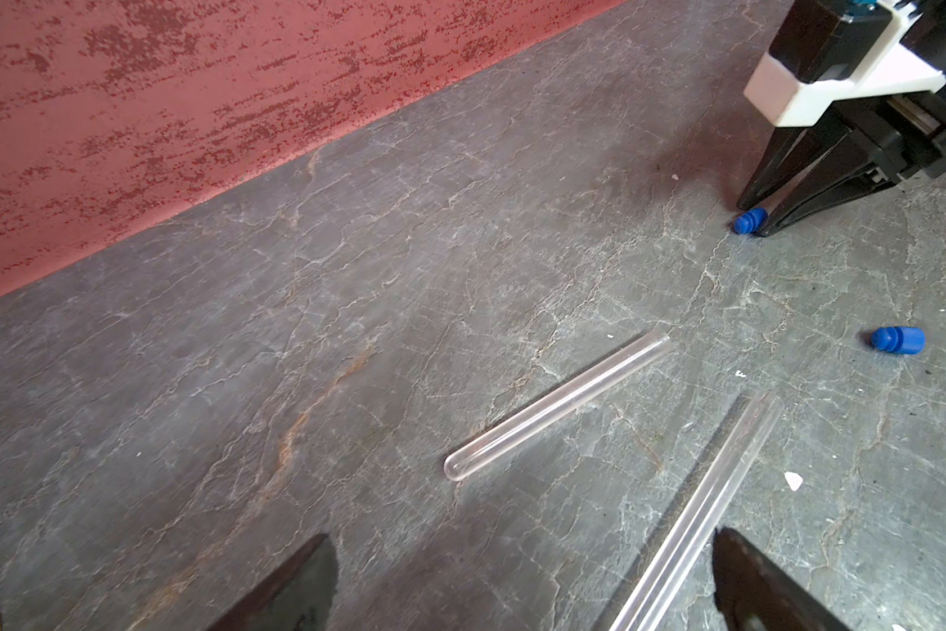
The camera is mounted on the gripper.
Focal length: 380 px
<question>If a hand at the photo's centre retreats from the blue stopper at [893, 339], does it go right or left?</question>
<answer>Left.</answer>
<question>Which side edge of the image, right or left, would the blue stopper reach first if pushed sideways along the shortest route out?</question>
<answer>Right.</answer>
